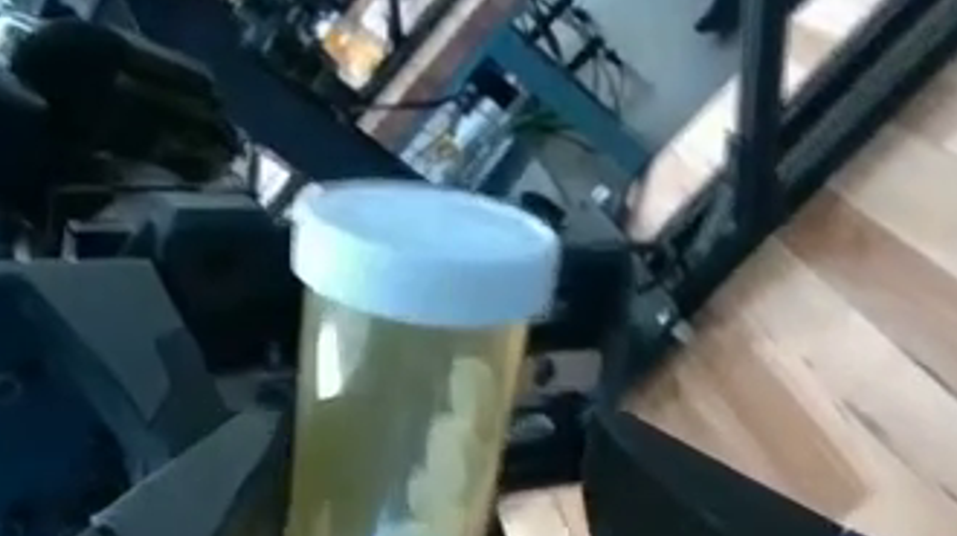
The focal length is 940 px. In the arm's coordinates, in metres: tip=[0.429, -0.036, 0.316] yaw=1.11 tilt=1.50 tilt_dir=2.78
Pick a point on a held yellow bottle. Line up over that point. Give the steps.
Held yellow bottle: at (404, 485)
Where the gripper would land: (452, 454)
Offset right in the image: about -0.001 m
Offset up in the image: about -0.008 m
Image right, in the arm's axes = (cos(yaw), sin(yaw)) = (cos(1.11), sin(1.11)) = (0.445, 0.896)
Image up, in the arm's axes = (-sin(yaw), cos(yaw)) = (-0.896, 0.445)
Move = offset right * image right + offset up * image up = -0.001 * (0.445, 0.896) + (-0.008) * (-0.896, 0.445) = (0.007, -0.004) m
New position = tip + move = (0.429, -0.036) + (0.007, -0.004) = (0.436, -0.040) m
Length of the move = sqrt(0.007^2 + (-0.004)^2) = 0.008 m
Lined up to begin with (within 0.02 m)? 0.008 < 0.02, so yes
